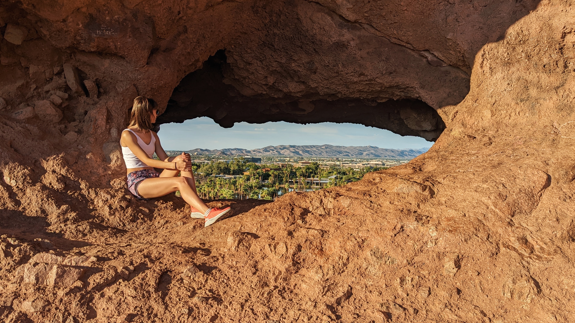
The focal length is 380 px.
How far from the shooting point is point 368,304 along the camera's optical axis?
2.80 metres

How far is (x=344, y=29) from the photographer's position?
5.51 metres

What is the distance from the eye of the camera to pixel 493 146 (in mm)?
4085

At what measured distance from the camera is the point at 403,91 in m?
6.19

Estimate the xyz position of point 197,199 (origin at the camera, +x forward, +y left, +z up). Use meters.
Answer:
(3.79, 0.90, -0.38)

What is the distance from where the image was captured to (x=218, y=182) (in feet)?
150

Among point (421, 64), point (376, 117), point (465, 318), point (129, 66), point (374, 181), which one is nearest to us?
point (465, 318)

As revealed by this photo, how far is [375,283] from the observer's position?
2.95 metres

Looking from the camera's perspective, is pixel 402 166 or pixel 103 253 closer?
pixel 103 253

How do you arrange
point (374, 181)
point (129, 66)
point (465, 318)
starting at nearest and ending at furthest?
1. point (465, 318)
2. point (374, 181)
3. point (129, 66)

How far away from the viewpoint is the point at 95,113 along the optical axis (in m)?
4.50

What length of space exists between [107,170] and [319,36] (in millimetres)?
3439

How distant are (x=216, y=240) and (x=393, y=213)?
63.5 inches

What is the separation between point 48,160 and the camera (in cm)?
402

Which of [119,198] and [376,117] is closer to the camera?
[119,198]

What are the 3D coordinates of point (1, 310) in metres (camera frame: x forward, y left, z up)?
(2.50, 1.87, -0.98)

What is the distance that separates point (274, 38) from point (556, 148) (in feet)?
12.9

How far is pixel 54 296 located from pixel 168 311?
2.57ft

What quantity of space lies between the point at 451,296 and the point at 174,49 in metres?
4.38

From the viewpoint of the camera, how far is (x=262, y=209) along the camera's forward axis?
145 inches

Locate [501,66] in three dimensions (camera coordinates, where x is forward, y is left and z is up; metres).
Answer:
(4.62, -2.63, 1.17)

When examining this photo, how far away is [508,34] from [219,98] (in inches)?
221

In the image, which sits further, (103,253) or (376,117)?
(376,117)
